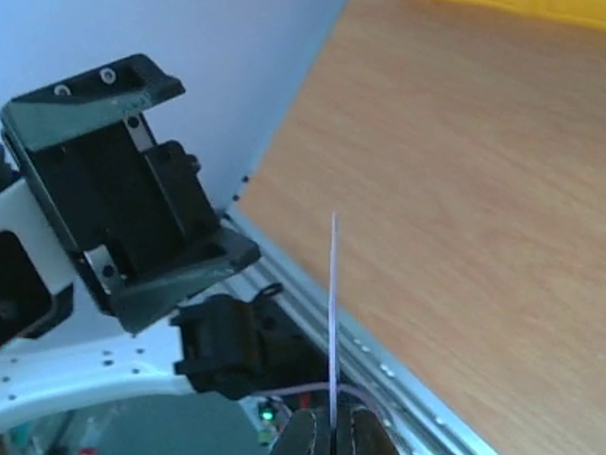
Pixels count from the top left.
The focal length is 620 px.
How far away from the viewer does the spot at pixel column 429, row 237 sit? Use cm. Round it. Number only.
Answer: 60
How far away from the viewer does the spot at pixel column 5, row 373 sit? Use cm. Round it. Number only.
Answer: 56
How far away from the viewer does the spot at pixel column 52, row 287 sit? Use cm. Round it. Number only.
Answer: 28
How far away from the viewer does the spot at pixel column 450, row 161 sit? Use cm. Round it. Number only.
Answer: 60
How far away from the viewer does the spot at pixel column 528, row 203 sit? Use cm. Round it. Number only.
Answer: 53
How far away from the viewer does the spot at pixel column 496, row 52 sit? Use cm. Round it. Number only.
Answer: 59
